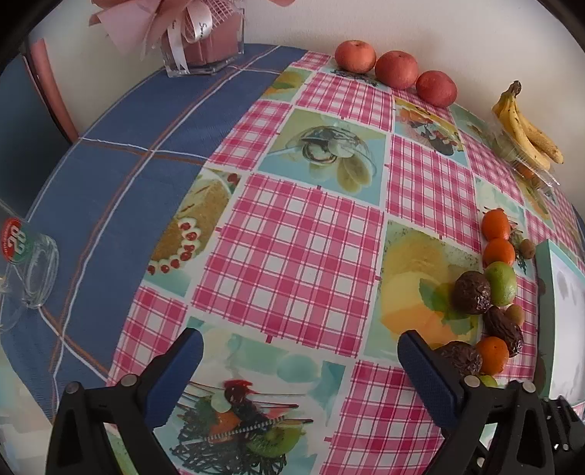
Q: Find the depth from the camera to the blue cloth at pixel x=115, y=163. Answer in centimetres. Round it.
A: 21 centimetres
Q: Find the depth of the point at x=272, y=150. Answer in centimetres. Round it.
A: 22 centimetres
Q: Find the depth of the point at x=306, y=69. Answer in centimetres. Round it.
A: 31 centimetres
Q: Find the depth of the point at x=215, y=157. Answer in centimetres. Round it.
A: 21 centimetres
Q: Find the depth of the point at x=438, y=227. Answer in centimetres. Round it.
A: 20 centimetres
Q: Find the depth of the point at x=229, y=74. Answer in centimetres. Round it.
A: 31 centimetres
